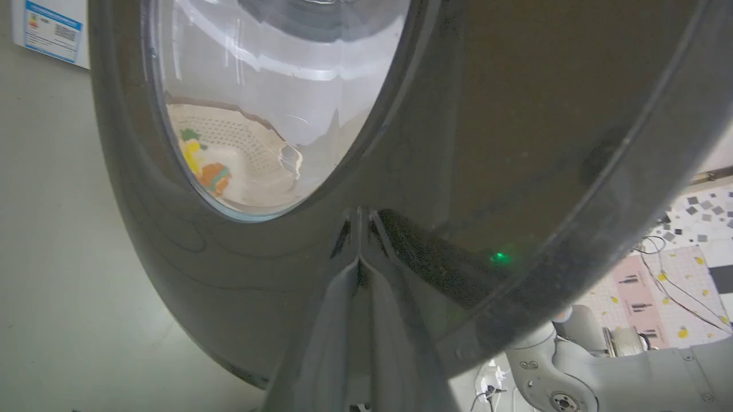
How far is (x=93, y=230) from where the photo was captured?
0.444 meters

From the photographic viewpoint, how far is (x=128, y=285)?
1.523 feet

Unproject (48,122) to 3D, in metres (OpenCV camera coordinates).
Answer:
(-0.508, -0.120, 0.427)

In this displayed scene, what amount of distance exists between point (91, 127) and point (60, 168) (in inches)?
3.42

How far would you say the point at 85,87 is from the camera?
47.4 centimetres

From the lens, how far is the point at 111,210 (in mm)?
469

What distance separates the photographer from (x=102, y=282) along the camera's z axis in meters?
0.439

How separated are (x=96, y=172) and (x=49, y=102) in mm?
133

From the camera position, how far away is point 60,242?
1.347ft

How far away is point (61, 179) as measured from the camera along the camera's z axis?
1.401 feet

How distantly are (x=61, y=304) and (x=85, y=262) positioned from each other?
65mm

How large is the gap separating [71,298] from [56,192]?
0.547 ft

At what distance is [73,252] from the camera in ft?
1.375

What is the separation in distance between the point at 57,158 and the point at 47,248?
143 millimetres

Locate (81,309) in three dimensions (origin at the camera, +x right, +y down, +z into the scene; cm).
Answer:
(-43.4, 17.4, 41.0)

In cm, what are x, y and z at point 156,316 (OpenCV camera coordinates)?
(-36.1, 20.9, 47.8)

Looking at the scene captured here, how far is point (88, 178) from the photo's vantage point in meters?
0.453
